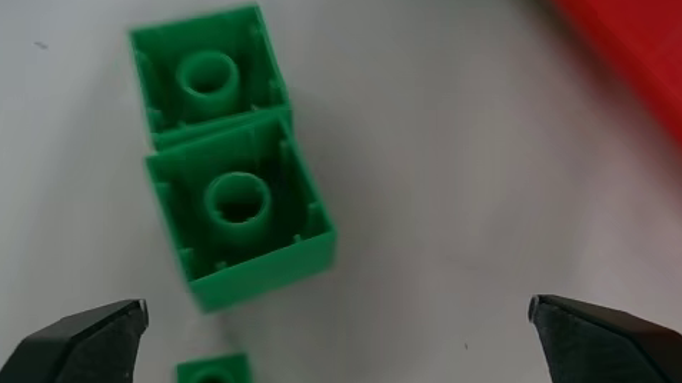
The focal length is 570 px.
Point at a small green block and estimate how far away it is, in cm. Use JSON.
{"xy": [229, 176], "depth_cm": 12.8}
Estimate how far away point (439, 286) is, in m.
0.139
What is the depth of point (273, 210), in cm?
13.4
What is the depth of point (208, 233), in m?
0.131
